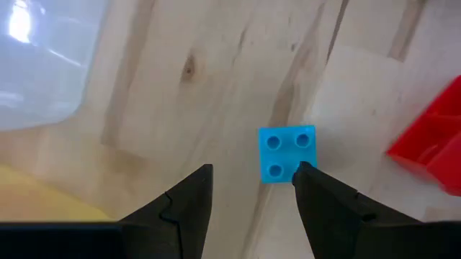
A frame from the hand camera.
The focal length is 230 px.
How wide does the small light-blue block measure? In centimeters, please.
Approximately 3.1 cm.
